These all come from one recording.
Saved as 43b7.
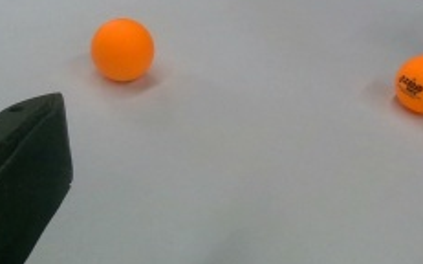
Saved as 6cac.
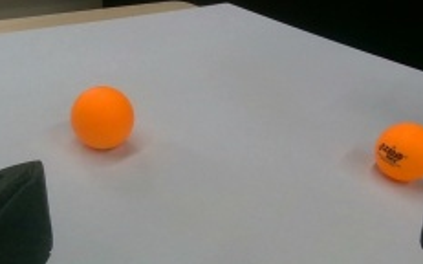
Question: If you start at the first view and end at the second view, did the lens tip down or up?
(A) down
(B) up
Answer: B

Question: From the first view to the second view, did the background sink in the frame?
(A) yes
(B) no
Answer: A

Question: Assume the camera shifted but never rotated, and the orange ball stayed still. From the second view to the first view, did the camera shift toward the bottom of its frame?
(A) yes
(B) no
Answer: A

